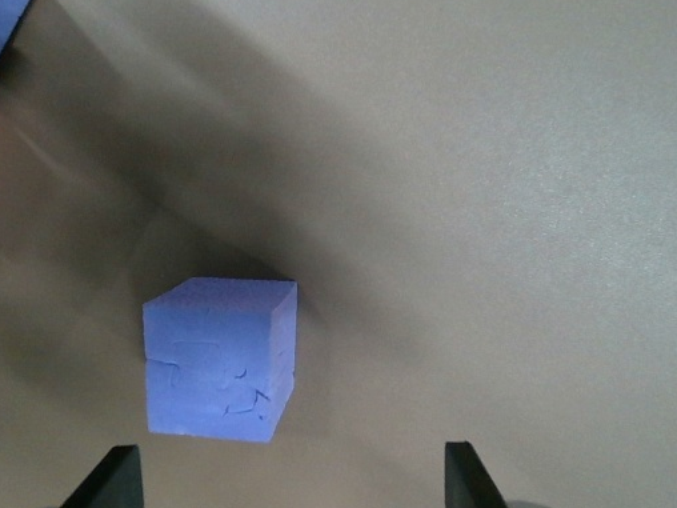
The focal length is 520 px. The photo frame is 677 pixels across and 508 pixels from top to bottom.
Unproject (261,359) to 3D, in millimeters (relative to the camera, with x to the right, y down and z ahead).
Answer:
(-33, 46, 223)

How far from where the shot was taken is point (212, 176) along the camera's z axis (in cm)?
27.0

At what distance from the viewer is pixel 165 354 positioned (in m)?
0.228

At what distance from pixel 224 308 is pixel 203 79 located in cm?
12.1

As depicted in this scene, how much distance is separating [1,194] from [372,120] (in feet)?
0.694

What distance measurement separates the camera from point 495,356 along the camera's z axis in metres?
0.269

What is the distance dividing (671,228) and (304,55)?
0.195 metres

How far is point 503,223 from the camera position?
0.257 m

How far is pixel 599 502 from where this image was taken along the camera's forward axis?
0.276 metres

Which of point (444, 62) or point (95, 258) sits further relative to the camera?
point (95, 258)

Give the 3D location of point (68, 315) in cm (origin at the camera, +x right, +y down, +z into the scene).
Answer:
(-15.7, 3.6, 29.4)

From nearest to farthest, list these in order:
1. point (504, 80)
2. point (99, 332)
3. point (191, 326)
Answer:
point (191, 326) → point (504, 80) → point (99, 332)

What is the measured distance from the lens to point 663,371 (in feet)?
0.853

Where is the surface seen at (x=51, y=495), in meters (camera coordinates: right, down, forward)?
(-0.182, 0.153, 0.319)

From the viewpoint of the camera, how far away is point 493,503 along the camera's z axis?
0.115m

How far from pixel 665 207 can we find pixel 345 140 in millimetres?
156

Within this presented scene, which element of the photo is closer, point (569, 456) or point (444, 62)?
point (444, 62)

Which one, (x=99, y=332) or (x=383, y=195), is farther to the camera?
(x=99, y=332)

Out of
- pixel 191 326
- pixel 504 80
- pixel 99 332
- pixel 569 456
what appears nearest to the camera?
pixel 191 326

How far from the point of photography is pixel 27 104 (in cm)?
27.5

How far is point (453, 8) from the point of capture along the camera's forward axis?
0.242m

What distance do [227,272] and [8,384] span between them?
160 mm

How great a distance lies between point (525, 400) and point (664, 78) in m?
0.168
